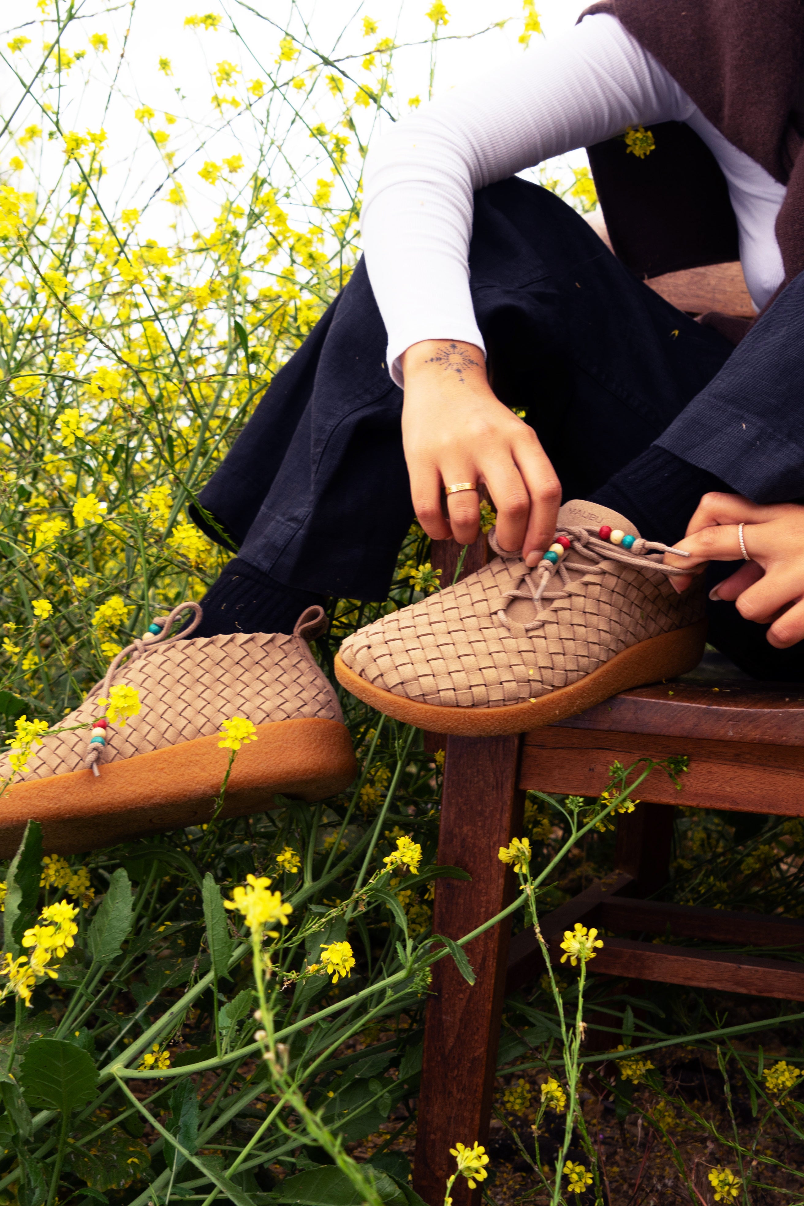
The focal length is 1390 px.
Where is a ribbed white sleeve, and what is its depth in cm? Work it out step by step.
Location: (492, 152)
Opposite edges: (373, 282), (626, 33)
Span in the image = √((626 - 373)² + (282 - 33)²) = 355 px
Physical span ≈ 27.2 cm
Distance = focal length × physical span / span in the image = 1390 × 27.2 / 355 = 106.5 cm
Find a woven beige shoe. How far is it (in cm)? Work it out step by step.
Location: (530, 636)
Opposite edges: (350, 690), (700, 582)
Span in the image = √((700 - 350)² + (690 - 582)²) = 366 px
Physical span ≈ 24.0 cm
Distance = focal length × physical span / span in the image = 1390 × 24.0 / 366 = 91.1 cm
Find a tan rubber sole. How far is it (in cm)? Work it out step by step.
Location: (545, 707)
Opposite edges: (346, 689), (700, 656)
Span in the image = √((700 - 346)² + (689 - 656)²) = 356 px
Physical span ≈ 23.0 cm
Distance = focal length × physical span / span in the image = 1390 × 23.0 / 356 = 89.8 cm
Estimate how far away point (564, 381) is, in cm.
106.4
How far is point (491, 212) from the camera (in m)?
1.066
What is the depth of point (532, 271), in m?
1.031
